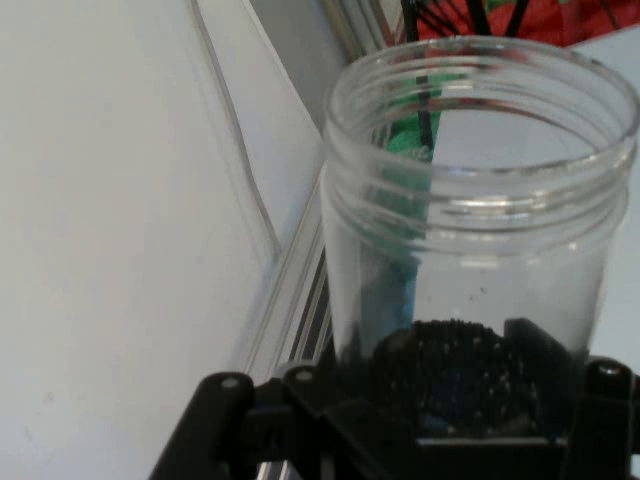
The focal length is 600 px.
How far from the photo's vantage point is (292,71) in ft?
2.935

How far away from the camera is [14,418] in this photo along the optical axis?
0.430 m

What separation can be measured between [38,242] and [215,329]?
0.705 feet

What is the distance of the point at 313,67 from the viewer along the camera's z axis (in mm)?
962

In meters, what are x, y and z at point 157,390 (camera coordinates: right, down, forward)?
(-0.147, 0.137, 0.551)

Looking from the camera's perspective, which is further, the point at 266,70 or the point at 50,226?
the point at 266,70

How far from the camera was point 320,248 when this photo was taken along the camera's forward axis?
695 millimetres

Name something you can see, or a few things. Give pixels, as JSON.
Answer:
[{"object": "jar", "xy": [471, 231]}]

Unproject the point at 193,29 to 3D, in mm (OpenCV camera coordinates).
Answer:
(-146, -242, 701)

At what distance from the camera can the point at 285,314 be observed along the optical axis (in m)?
0.627

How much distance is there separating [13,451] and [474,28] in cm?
79.4

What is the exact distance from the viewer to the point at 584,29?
93.3 centimetres

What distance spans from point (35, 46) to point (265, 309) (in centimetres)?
32.8

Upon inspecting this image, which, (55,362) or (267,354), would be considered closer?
(55,362)

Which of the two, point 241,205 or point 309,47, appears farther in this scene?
point 309,47

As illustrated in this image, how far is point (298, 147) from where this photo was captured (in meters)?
0.864

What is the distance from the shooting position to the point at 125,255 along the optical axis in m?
0.549

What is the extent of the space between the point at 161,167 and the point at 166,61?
0.124m
